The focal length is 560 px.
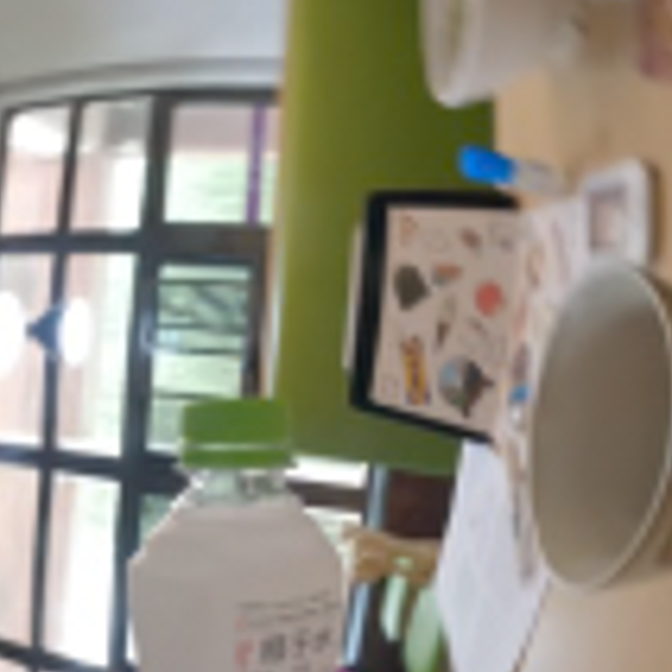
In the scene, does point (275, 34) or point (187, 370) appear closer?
point (275, 34)

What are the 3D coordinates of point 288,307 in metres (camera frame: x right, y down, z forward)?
(-0.094, -0.060, 1.130)

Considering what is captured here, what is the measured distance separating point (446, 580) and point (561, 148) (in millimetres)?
456

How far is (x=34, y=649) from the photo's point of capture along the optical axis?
2.566 metres

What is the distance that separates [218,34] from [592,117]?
258.5cm

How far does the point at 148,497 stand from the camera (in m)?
2.807

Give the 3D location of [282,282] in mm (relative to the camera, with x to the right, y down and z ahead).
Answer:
(-107, -112, 1134)

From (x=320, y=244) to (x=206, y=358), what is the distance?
193.1 cm

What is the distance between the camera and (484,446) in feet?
1.718

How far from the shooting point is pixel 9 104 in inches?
112.72

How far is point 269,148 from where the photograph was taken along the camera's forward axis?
2.992 meters

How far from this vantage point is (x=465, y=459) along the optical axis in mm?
583

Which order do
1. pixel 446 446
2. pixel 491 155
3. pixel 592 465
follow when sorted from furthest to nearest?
pixel 446 446
pixel 491 155
pixel 592 465

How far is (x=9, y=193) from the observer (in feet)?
9.779

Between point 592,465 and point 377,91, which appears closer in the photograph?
point 592,465

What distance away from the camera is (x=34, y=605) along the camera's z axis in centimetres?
267.4

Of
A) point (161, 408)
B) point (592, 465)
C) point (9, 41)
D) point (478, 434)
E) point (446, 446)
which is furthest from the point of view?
point (161, 408)

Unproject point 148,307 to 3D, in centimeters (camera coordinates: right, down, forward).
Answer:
(-100.6, -18.0, 292.3)

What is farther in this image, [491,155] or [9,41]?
[9,41]

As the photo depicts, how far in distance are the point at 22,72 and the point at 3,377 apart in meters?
1.873

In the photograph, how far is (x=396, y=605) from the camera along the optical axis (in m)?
2.145

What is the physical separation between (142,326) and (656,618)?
9.780 ft

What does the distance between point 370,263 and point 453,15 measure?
276mm
